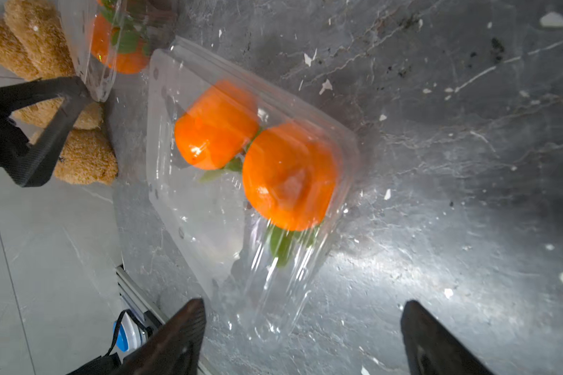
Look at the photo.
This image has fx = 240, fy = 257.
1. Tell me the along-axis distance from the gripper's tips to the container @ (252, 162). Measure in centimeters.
6.7
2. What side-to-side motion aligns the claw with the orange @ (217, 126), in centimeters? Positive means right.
-6.1
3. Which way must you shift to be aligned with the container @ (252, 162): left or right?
left
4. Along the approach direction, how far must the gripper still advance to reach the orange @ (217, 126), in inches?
3.7
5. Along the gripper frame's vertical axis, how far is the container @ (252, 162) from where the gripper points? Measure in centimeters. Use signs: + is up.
3.1
